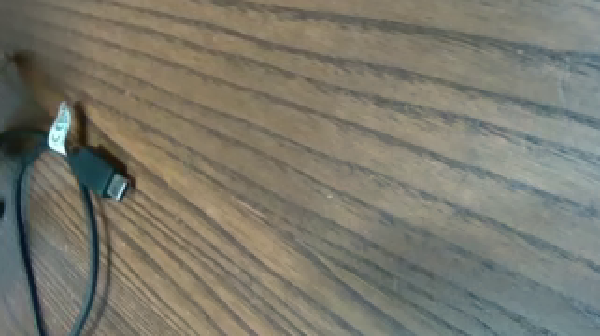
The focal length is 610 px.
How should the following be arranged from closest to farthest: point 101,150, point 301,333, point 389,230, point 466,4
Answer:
1. point 466,4
2. point 389,230
3. point 301,333
4. point 101,150

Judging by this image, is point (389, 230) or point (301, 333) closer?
point (389, 230)

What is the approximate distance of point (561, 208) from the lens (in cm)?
10.9

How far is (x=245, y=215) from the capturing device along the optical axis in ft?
0.569

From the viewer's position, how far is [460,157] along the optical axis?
123mm

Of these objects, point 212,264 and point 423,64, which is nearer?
point 423,64

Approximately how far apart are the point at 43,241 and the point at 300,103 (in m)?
0.174

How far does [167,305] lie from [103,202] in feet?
0.163

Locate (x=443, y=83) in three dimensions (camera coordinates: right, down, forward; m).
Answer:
(0.030, -0.017, 0.123)

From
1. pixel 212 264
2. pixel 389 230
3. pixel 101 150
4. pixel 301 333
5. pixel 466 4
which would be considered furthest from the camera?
pixel 101 150

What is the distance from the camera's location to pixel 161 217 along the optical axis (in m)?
0.204

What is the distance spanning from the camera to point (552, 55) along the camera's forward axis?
0.107m

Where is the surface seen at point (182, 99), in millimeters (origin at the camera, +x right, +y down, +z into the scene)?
(-36, -21, 187)

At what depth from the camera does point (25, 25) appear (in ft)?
0.847

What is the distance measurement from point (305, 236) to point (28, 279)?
0.617 ft

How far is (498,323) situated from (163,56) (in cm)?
12.7

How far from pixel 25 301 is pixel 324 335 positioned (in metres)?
0.200

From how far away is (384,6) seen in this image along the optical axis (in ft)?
0.430

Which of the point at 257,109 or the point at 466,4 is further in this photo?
the point at 257,109

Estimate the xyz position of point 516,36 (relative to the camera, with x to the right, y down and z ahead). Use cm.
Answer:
(4.1, -2.5, 11.1)

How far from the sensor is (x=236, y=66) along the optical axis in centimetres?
16.8

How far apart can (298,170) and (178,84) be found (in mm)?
55

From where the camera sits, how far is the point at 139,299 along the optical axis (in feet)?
0.728
